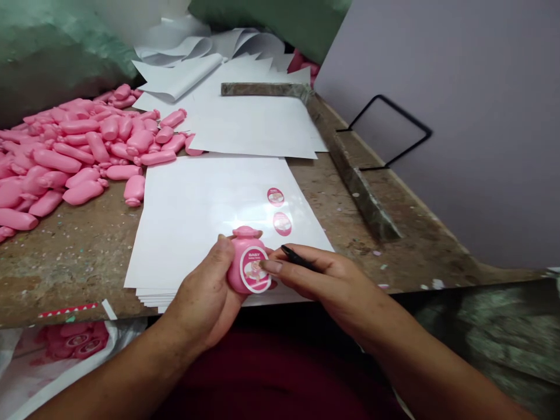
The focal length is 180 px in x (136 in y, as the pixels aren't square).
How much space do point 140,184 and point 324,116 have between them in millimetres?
415

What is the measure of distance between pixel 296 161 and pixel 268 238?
22.8cm

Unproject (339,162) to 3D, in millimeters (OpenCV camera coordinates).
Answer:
(97, -113, 407)

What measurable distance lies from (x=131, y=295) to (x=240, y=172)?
0.313 meters

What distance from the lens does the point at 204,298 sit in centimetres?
13.5

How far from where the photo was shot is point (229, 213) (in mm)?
281

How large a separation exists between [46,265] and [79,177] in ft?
0.723

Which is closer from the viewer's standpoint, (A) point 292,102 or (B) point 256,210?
(B) point 256,210

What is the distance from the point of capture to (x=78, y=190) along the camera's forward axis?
0.225 meters

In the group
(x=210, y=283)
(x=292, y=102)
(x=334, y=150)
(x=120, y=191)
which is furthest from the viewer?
(x=292, y=102)

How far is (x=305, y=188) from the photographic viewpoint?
0.373 m

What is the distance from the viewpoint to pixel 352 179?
14.88 inches

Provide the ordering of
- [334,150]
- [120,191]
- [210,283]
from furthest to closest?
[334,150]
[120,191]
[210,283]

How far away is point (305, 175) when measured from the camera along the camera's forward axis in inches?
15.42

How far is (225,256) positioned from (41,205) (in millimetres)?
380

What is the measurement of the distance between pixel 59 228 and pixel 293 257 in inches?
15.39

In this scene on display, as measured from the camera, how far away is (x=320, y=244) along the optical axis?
12.18 inches

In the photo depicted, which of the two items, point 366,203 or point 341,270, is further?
point 366,203

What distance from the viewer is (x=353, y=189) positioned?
379 mm

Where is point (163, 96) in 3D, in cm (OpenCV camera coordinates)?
(-30.4, -42.5, 42.8)

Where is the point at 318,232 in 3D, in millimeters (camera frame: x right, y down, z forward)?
(51, 44, 320)

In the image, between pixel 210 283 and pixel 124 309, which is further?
pixel 124 309

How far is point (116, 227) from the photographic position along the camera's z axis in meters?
0.236
